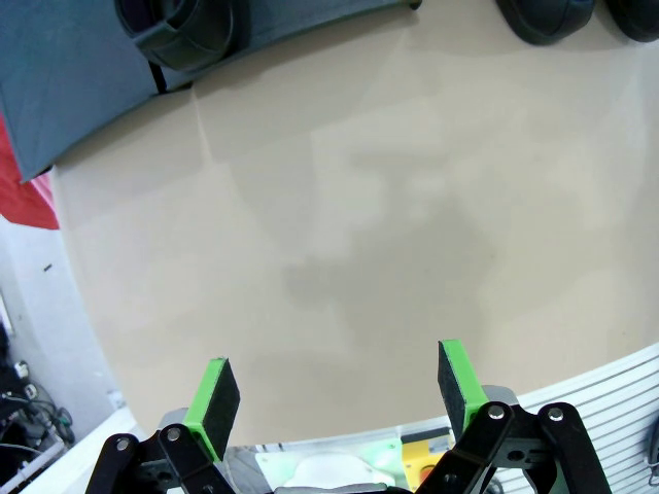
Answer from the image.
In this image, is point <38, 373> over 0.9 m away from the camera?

yes

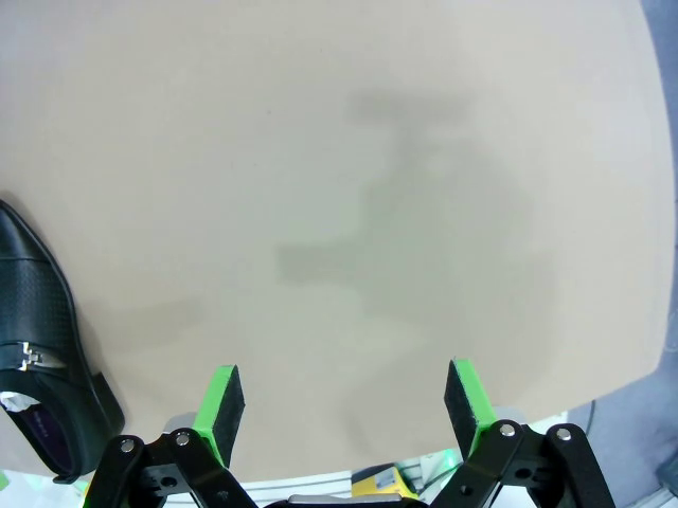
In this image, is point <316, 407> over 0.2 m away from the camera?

yes

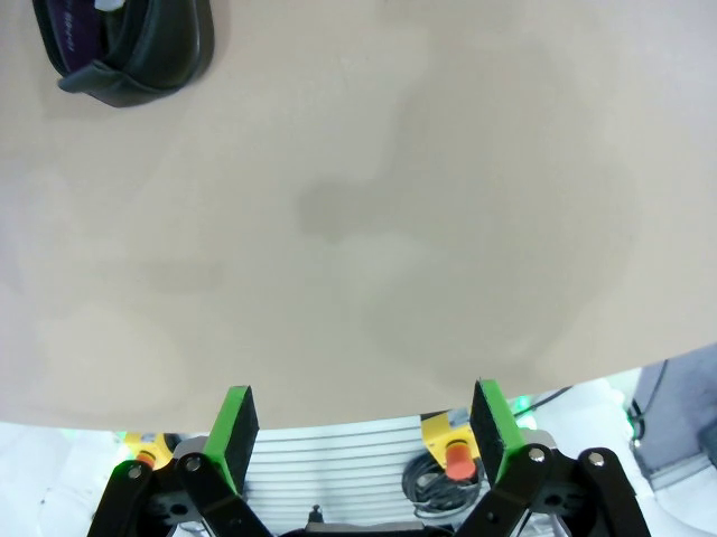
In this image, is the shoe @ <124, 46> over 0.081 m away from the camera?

yes

